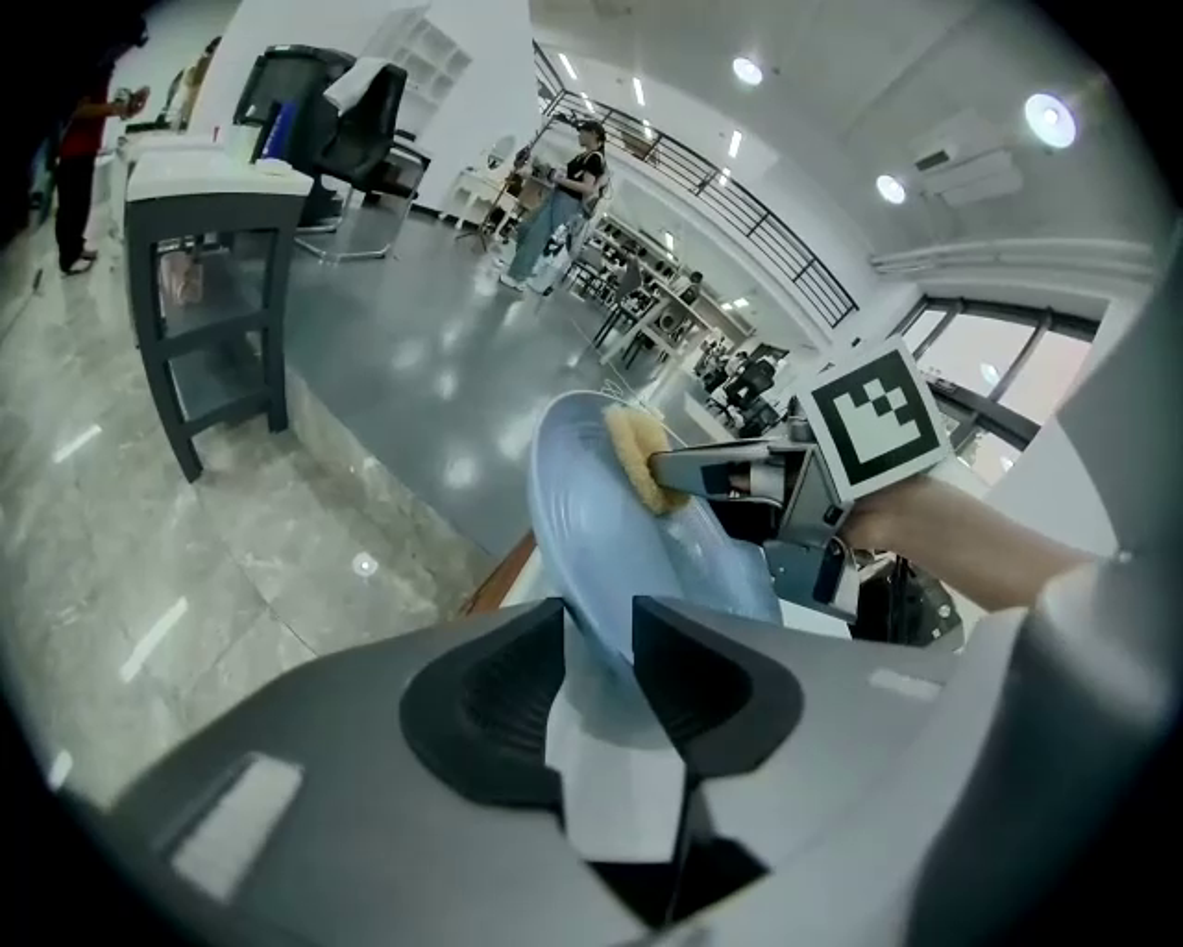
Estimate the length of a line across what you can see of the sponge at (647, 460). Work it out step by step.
Real size ≈ 8.9 cm
Edge pixels: (628, 406), (666, 512)
Size in the image = √((666 − 628)² + (512 − 406)²) = 113 px
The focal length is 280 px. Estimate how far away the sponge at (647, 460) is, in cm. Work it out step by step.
Distance = focal length × real size ÷ size in the image = 280 × 8.9 ÷ 113 = 22.1 cm
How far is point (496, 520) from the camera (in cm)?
65.1
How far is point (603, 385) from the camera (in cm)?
178.9
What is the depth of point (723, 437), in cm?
319.1
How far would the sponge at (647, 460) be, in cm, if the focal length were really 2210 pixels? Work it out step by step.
Distance = focal length × real size ÷ size in the image = 2210 × 8.9 ÷ 113 = 174.1 cm
